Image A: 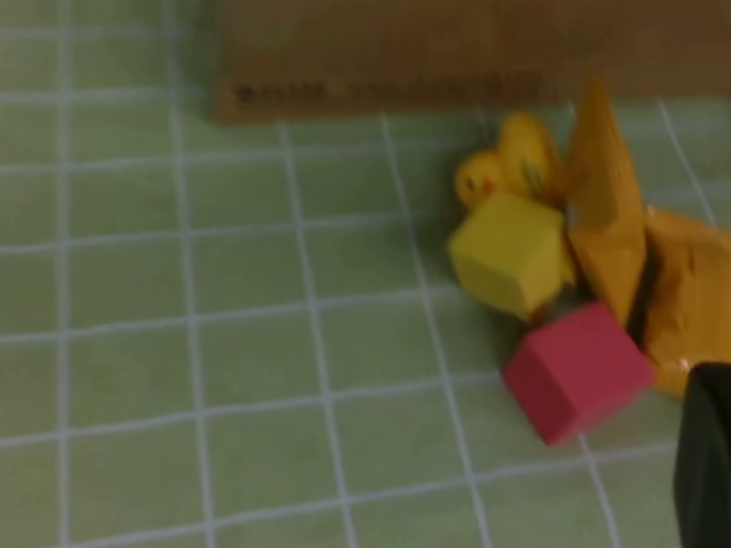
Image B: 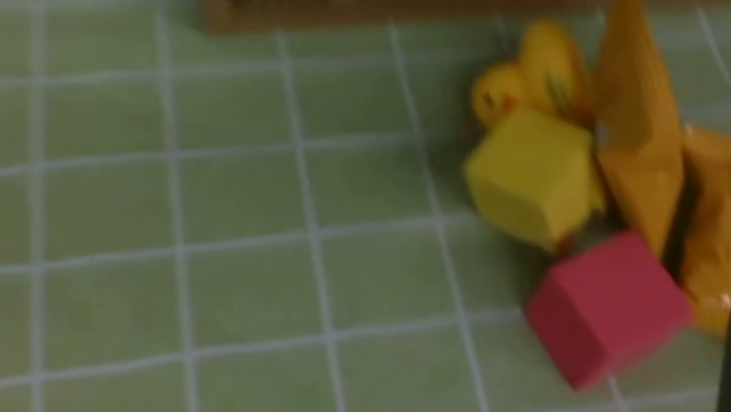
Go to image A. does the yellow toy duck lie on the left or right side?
right
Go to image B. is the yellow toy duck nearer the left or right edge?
right
